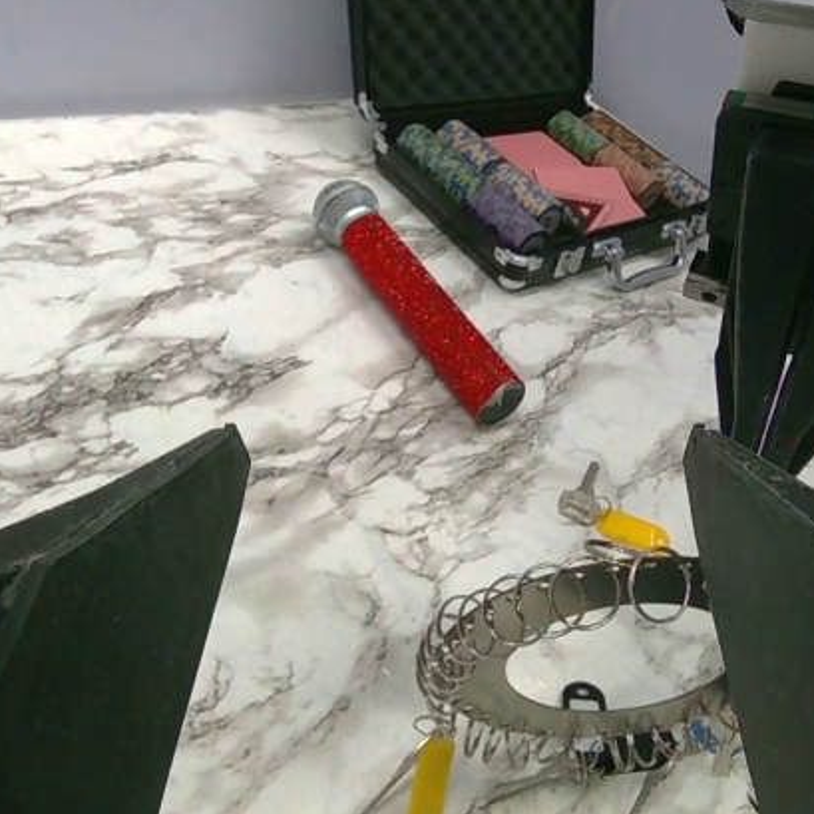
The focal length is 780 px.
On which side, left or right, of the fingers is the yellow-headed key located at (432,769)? Measured against the claw, the yellow-headed key located at (432,769) lies left.
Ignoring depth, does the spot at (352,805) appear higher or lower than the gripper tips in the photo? In the photo, the spot at (352,805) appears lower than the gripper tips.
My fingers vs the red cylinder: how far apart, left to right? The sideways correction needed to align the end effector with the red cylinder is 2.5 cm left.
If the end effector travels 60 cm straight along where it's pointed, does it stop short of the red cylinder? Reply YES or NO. NO.
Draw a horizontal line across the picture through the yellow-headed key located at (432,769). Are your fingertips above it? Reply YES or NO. YES.
